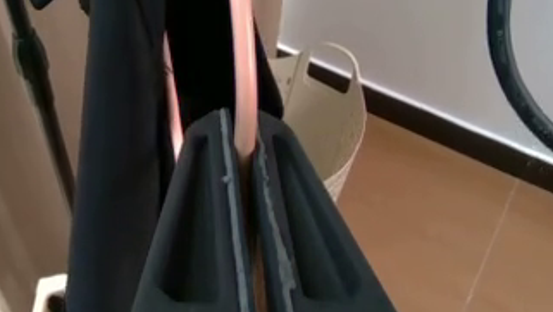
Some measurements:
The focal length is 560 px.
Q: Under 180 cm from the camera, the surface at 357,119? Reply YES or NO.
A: YES
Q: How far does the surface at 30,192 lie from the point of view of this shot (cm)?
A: About 99.1 cm from the camera.
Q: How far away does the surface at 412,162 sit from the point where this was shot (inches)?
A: 63.1 in.
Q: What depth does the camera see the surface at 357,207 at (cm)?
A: It's 148.1 cm away.
